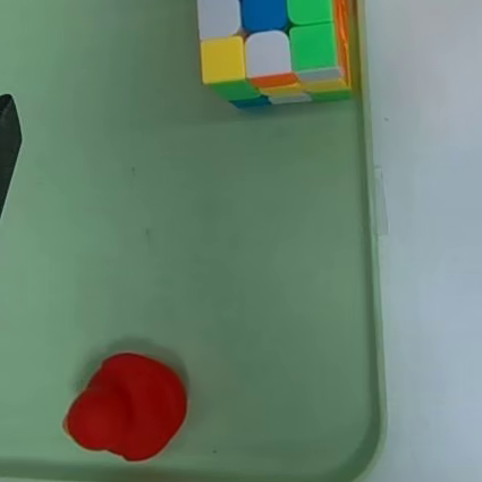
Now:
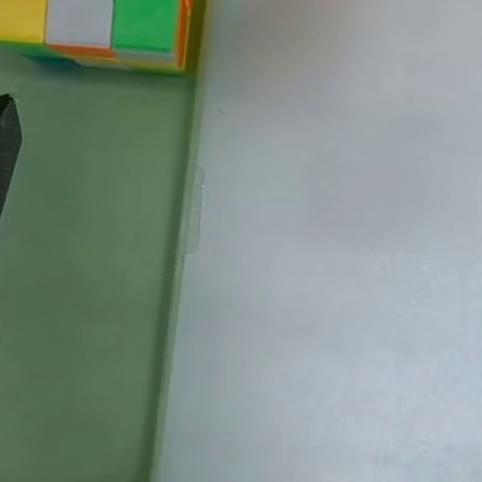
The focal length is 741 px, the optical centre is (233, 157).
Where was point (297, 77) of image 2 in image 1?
[443, 82]
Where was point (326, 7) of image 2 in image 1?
[455, 23]
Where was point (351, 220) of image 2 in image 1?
out of view
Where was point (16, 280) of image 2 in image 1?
[250, 276]
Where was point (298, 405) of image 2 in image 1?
out of view
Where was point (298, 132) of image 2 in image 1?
[452, 124]
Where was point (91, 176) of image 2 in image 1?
[294, 187]
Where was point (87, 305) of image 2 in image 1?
[307, 288]
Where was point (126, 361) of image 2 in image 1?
[345, 328]
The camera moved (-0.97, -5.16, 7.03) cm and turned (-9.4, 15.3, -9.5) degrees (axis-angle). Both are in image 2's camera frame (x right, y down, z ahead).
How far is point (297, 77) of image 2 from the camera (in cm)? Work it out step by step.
Same point in image 1: (443, 82)
Lens distortion: small
With the camera's turn undone = (443, 82) rotated by (9.4, -15.3, 9.5) degrees = (262, -19)
Parallax in y = -19 − 77 = -96 px
Pixels from centre = -19 − 157 = -176 px
Depth = (focal length × move down − pixels from centre × move ahead) / parallax = (741 × (-5.16) − (-176) × 7.03) / (-96) = (-3823.56 − (-1237.28)) / (-96) = -2586.28 / (-96) = 26.9 cm
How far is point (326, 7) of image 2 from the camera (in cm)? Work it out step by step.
Same point in image 1: (455, 23)
Lens distortion: small
With the camera's turn undone = (455, 23) rotated by (9.4, -15.3, 9.5) degrees = (285, -75)
Parallax in y = -75 − 7 = -82 px
Pixels from centre = -75 − 157 = -232 px
Depth = (focal length × move down − pixels from centre × move ahead) / parallax = (741 × (-5.16) − (-232) × 7.03) / (-82) = (-3823.56 − (-1630.96)) / (-82) = -2192.6 / (-82) = 26.7 cm
